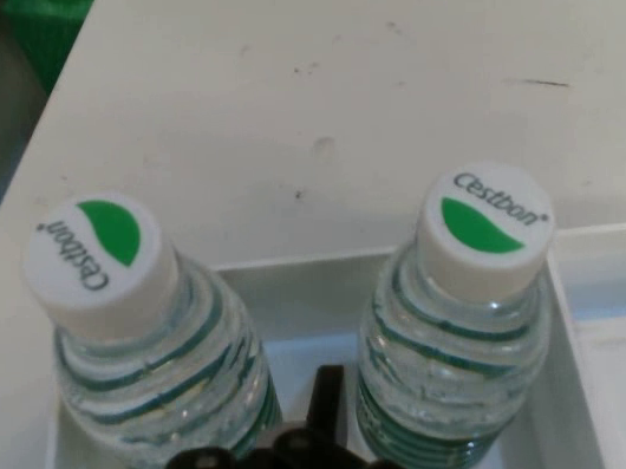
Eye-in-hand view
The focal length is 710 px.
For the shortest reach from an image edge to the cap at (486, 222), should the arm enter from the right or left edge?

right

Relative to the bottle at (455, 331), is steering to the left a move away from or toward it?

away from

